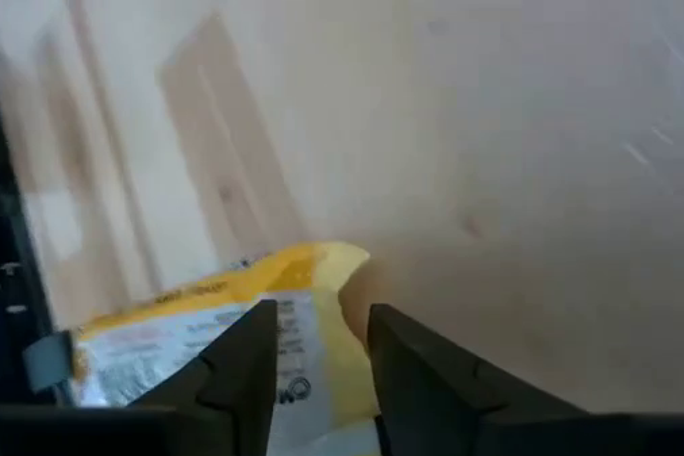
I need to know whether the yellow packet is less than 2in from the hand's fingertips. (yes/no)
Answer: Yes
